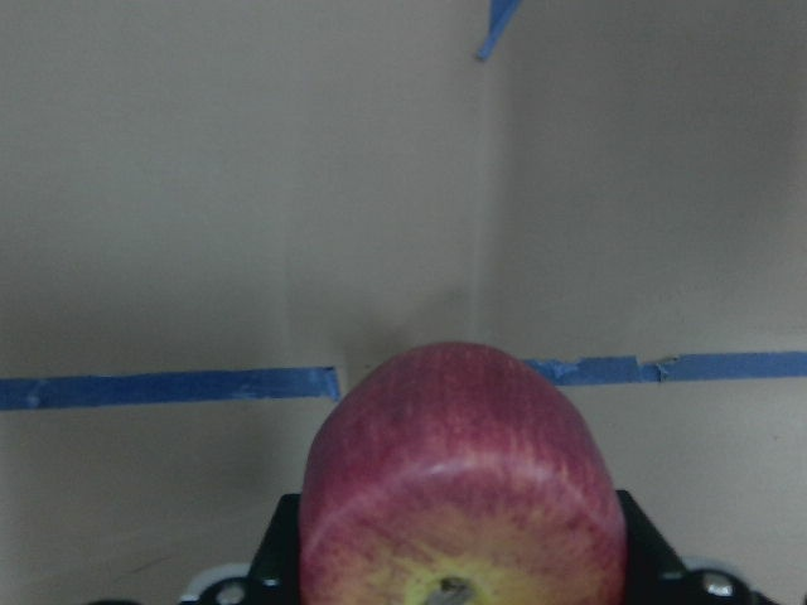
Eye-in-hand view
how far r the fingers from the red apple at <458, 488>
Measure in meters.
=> 0.061 metres
